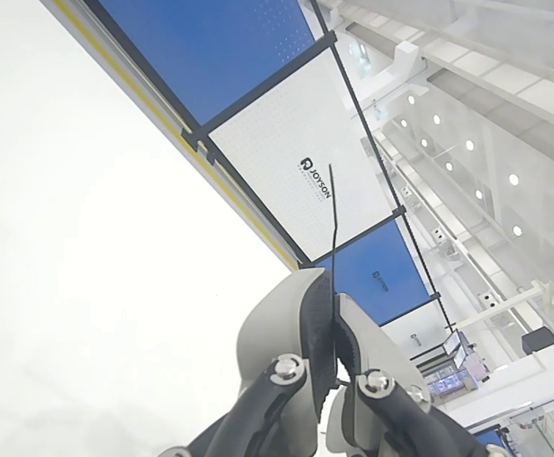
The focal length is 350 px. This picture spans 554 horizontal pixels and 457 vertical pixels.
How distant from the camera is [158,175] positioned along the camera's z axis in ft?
1.315

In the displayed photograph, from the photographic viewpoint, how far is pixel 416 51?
7.308m

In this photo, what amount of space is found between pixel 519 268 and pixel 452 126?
3153 mm

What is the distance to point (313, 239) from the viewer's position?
2834mm

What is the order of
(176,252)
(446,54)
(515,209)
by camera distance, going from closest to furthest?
(176,252) < (515,209) < (446,54)

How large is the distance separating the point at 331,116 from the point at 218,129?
0.713 meters

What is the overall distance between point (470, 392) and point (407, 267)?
202.5 cm

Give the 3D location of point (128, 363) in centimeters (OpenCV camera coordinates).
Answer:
(-9.5, 8.8, 21.9)

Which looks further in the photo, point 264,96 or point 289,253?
point 289,253

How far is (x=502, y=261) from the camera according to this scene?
563.4 centimetres

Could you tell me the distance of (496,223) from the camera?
601.9 centimetres

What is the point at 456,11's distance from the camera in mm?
6475

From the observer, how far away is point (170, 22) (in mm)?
1989

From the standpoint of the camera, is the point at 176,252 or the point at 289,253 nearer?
the point at 176,252

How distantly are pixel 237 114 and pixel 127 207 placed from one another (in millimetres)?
1998

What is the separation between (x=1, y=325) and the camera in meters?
0.175

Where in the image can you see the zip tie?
(336, 228)

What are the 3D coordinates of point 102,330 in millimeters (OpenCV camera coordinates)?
(-109, 65, 219)
